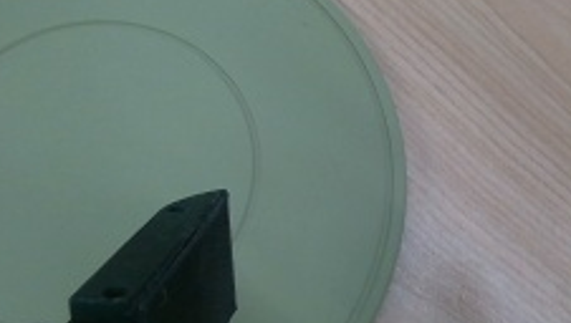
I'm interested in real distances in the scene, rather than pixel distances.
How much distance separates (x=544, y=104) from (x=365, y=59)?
0.187 ft

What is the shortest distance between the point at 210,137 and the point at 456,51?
0.260 ft

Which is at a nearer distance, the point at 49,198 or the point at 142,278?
the point at 142,278

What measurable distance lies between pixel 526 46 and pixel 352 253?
0.285ft

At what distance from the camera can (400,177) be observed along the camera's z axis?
0.155 m

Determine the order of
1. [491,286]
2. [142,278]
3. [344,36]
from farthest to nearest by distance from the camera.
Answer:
1. [344,36]
2. [491,286]
3. [142,278]

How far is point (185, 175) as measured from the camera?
15.5cm

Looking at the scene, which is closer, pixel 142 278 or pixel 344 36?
pixel 142 278

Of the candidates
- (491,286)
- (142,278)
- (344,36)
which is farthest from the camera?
(344,36)

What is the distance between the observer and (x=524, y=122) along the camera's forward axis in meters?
0.159

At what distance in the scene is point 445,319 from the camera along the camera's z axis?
14.4cm

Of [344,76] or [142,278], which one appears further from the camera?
[344,76]

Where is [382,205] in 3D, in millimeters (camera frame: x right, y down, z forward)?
(28, 12, 153)

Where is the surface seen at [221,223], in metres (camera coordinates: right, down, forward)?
(-0.010, 0.010, 0.090)

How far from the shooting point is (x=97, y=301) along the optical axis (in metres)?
0.065

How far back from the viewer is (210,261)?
3.35 inches

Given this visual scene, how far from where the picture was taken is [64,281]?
14.8 centimetres

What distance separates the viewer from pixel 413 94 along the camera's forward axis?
165 mm

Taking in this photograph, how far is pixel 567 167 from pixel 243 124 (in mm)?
96

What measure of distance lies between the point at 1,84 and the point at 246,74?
2.59 inches

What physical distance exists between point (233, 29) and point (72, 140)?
0.180 feet

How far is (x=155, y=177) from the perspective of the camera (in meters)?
0.155

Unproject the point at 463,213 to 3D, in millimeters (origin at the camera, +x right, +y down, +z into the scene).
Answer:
(51, 15, 153)
